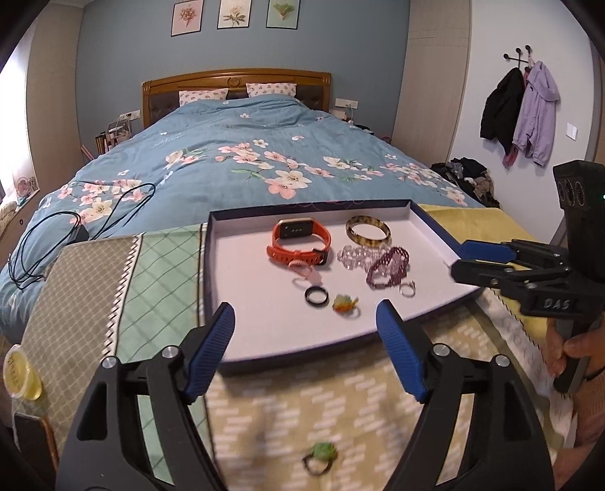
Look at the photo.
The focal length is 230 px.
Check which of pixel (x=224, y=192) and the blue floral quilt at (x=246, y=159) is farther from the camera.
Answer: the blue floral quilt at (x=246, y=159)
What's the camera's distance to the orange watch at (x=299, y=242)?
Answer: 27.7 cm
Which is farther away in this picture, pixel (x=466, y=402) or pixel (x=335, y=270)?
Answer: pixel (x=335, y=270)
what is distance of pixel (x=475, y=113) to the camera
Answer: 126.7 cm
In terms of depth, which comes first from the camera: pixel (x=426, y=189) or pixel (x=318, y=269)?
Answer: pixel (x=318, y=269)
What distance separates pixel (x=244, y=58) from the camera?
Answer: 157.7 cm
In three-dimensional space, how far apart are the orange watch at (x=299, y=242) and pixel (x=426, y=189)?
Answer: 62.8 cm
